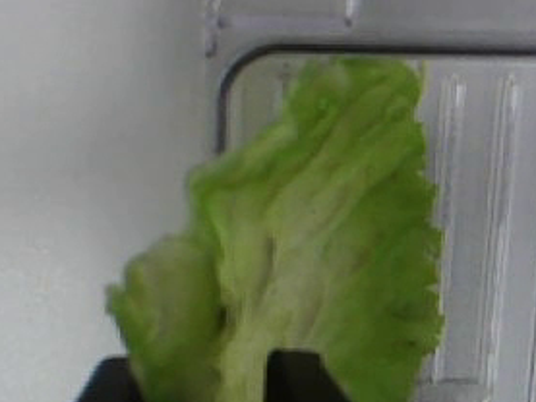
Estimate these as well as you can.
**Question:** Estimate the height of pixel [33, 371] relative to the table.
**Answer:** approximately 0.0 centimetres

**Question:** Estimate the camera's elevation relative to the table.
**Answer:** approximately 18.3 centimetres

